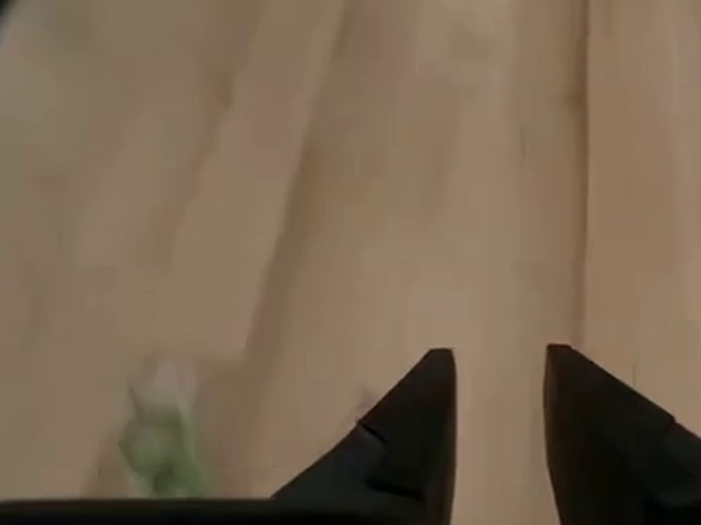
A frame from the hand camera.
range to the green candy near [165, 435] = 24.8 centimeters
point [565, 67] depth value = 30.9 centimeters
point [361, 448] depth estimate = 7.0 centimeters
